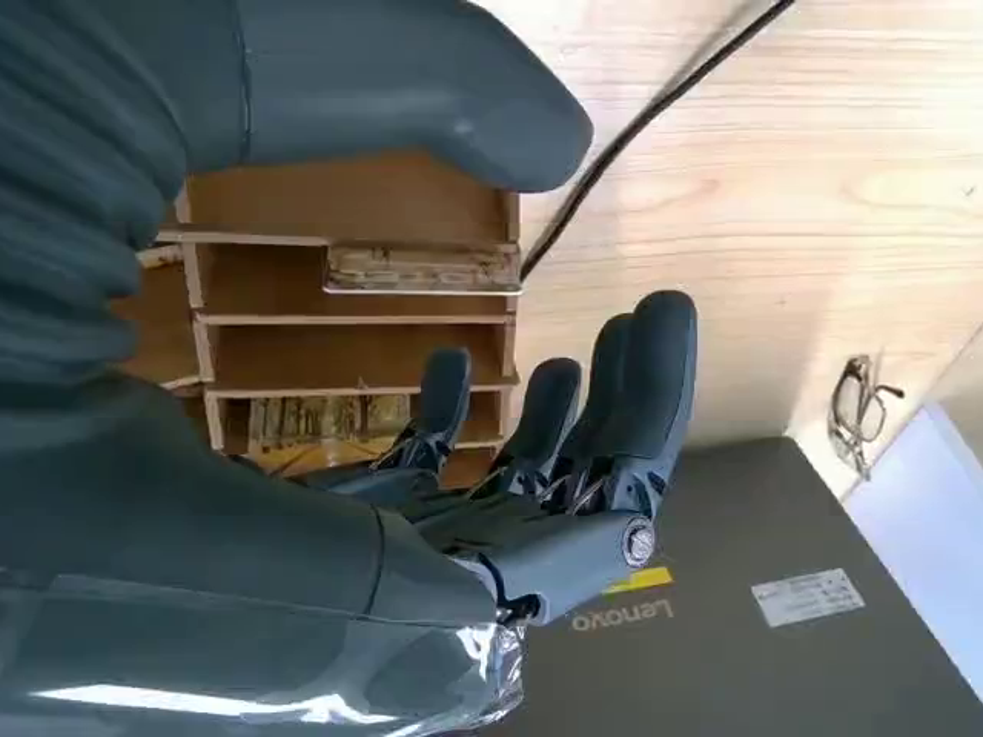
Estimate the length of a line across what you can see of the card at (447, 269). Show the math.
Real size ≈ 5.6 cm
Endpoints: (326, 268), (516, 270)
Apparent size = √((516 - 326)² + (270 - 268)²) = 190 px
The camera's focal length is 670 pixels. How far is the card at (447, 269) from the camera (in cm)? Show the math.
Distance = focal length × real size / apparent size = 670 × 5.6 / 190 = 19.7 cm
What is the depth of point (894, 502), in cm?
59.2
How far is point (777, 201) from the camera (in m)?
0.343
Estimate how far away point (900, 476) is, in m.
0.581
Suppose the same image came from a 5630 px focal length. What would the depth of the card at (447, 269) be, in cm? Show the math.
Distance = focal length × real size / apparent size = 5630 × 5.6 / 190 = 165.9 cm
